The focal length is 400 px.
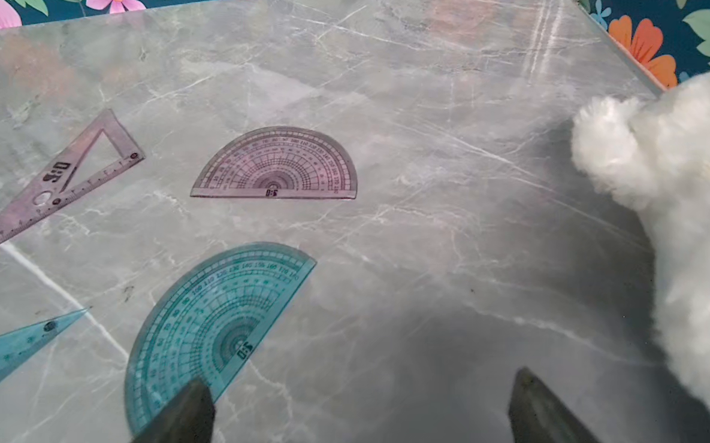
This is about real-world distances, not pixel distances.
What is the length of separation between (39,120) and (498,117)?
0.337 meters

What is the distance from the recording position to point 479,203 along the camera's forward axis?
0.231 meters

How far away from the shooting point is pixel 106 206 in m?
0.244

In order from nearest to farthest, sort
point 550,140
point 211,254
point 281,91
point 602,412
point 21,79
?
point 602,412
point 211,254
point 550,140
point 281,91
point 21,79

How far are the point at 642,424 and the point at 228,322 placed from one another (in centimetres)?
17.7

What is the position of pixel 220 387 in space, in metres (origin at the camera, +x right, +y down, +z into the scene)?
(-0.058, 0.066, 0.183)

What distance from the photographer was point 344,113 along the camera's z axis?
0.921ft

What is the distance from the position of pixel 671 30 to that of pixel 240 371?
0.407 meters

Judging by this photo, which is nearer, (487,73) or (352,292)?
(352,292)

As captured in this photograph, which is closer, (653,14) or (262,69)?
(262,69)

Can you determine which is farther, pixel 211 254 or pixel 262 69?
pixel 262 69

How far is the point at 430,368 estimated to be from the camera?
0.603ft

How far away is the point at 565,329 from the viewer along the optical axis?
0.622ft

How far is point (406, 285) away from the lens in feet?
0.676

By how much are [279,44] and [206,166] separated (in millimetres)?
141

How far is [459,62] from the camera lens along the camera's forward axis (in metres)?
0.308

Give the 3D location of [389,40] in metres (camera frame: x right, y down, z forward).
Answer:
(0.031, -0.147, 0.334)

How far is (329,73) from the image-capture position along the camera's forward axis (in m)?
0.308

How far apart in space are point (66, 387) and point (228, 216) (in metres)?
0.103

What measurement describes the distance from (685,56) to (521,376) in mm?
361

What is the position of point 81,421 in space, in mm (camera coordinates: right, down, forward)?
(-115, 77, 179)

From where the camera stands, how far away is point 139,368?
190mm

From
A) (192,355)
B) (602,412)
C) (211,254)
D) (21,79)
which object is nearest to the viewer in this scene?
(602,412)
